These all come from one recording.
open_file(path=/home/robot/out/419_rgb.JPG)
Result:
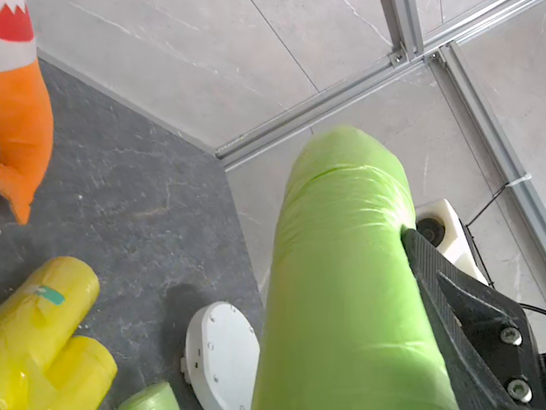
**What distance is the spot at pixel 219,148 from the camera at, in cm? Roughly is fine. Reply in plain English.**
Somewhere near 88 cm.

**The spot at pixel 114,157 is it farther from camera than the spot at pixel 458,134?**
no

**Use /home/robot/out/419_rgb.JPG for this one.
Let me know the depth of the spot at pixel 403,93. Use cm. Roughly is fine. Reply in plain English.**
About 80 cm from the camera.

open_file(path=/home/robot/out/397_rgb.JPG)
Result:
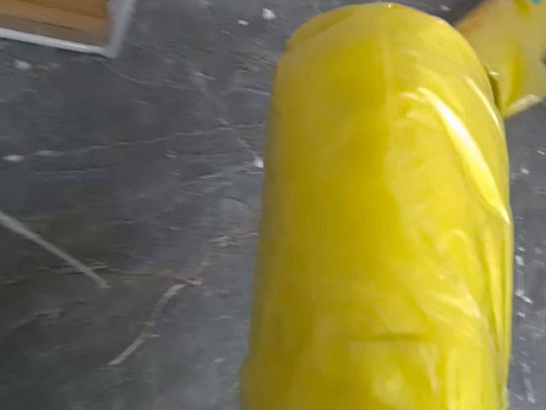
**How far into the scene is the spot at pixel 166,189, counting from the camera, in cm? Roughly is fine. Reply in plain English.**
Estimated at 22 cm.

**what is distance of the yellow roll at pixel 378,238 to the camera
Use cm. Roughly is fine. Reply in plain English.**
I'd estimate 8 cm.

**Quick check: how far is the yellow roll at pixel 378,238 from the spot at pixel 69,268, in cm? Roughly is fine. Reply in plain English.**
14 cm or so.

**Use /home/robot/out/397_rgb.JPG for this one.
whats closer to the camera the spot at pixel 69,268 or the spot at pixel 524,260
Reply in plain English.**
the spot at pixel 69,268

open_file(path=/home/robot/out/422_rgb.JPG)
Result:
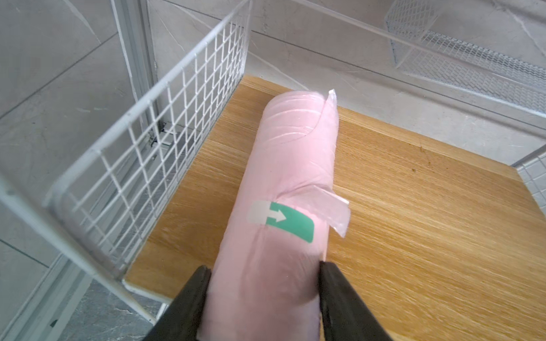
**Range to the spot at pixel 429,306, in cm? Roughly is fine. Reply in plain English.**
I'd say 14 cm.

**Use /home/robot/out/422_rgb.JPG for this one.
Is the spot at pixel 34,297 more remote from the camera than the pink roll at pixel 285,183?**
yes

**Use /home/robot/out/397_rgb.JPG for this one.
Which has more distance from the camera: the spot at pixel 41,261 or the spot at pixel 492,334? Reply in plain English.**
My answer is the spot at pixel 41,261.

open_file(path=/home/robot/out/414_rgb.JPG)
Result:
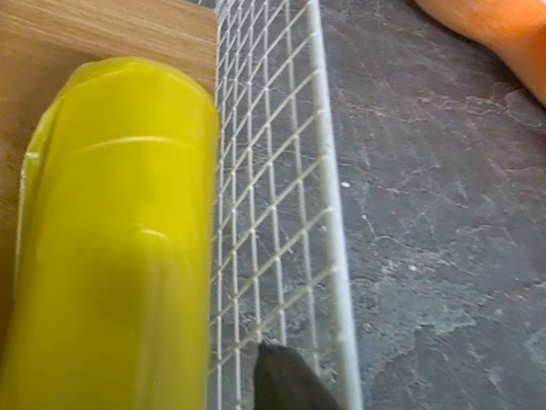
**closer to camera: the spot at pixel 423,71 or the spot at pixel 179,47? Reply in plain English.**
That's the spot at pixel 179,47.

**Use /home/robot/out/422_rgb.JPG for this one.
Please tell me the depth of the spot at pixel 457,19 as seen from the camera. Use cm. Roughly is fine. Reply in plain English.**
About 30 cm.

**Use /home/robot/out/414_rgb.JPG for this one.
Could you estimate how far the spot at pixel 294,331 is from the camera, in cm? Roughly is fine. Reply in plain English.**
17 cm or so.

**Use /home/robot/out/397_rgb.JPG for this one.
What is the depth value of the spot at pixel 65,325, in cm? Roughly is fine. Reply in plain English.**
Depth: 19 cm.

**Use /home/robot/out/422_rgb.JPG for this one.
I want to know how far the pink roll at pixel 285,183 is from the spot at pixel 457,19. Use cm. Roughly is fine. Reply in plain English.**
~37 cm

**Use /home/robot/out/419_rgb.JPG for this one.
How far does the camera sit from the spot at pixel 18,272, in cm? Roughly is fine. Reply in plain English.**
It's roughly 38 cm from the lens.

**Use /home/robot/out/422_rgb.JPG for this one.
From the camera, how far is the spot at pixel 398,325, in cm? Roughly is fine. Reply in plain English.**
It's 13 cm away.

